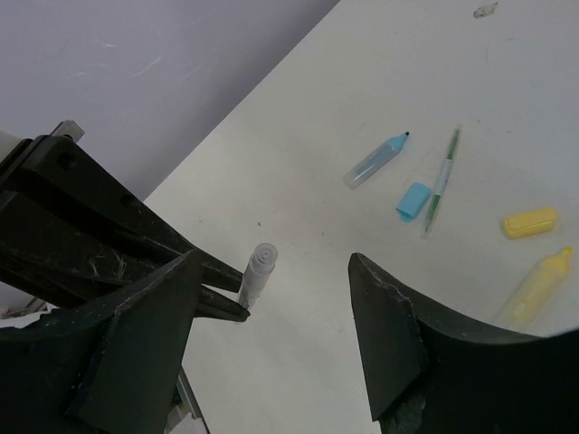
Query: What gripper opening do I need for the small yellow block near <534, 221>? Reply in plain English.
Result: I'd say 0.023 m.
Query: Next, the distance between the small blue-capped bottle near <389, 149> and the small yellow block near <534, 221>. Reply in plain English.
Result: Roughly 0.186 m in a straight line.
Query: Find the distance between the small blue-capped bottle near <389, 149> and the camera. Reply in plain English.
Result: About 0.459 m from the camera.
